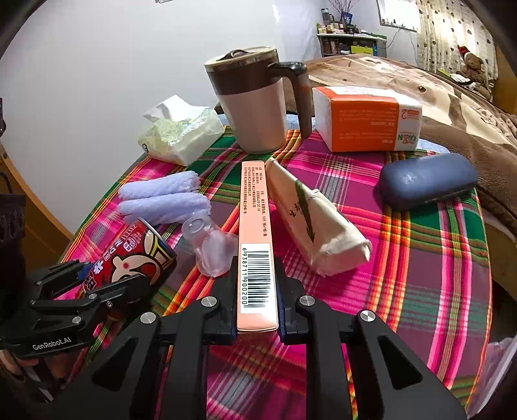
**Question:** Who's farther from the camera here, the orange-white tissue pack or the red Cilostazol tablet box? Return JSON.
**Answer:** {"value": "orange-white tissue pack"}

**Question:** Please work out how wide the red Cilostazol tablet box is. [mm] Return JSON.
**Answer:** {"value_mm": 15}

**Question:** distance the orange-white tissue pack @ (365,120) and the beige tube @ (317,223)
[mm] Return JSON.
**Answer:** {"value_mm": 145}

